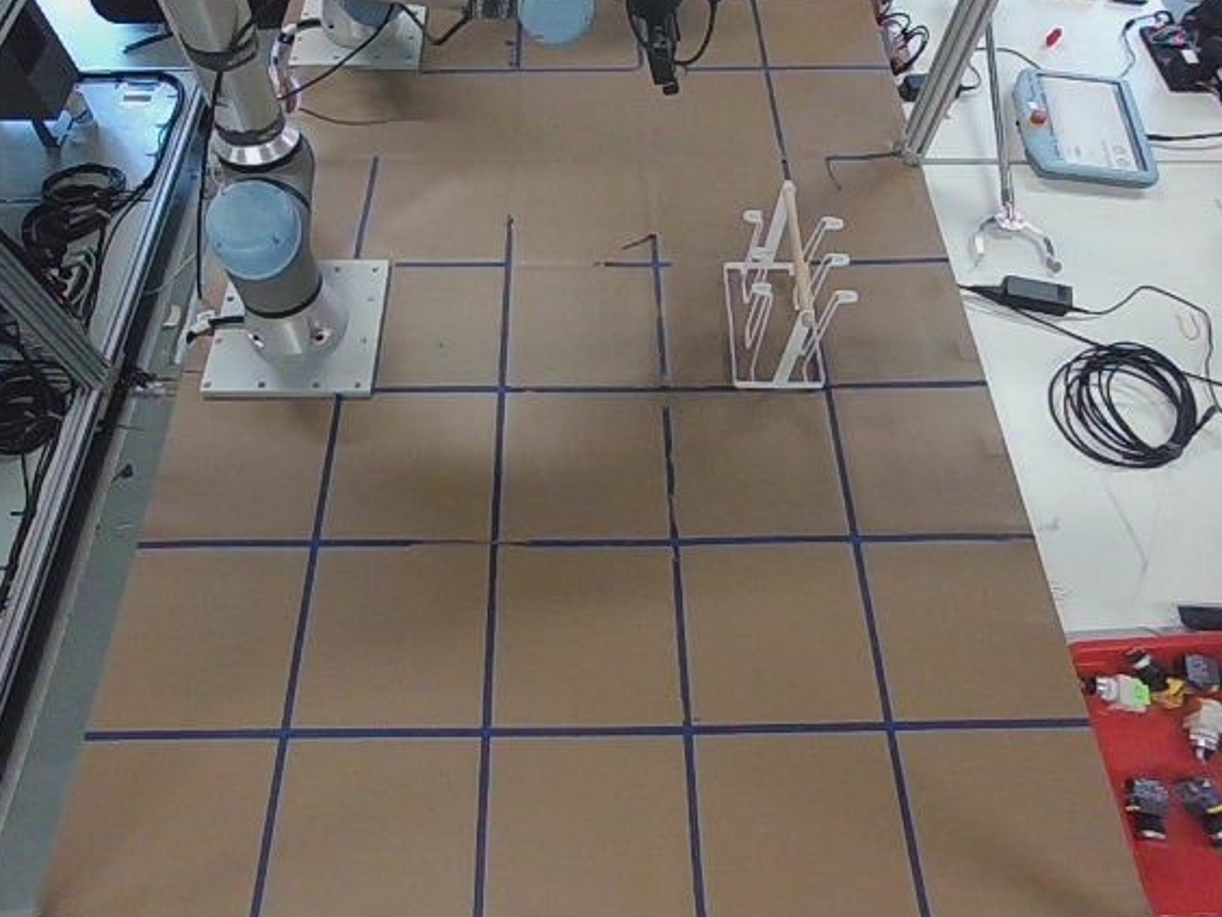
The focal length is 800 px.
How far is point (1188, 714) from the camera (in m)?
0.999
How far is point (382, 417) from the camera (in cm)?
115.8
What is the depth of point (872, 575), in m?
1.033
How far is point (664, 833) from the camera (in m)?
0.890
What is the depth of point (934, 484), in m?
1.093
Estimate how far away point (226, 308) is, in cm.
124.1
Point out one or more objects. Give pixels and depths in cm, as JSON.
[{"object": "black power adapter", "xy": [1045, 295], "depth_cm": 132.9}, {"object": "red parts tray", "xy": [1181, 720], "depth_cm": 100.2}, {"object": "teach pendant", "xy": [1082, 126], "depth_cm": 151.9}, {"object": "coiled black cable", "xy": [1125, 404], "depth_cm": 123.6}, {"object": "wooden rack dowel", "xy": [807, 319], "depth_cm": 102.9}, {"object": "white wire cup rack", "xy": [776, 321], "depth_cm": 122.5}]
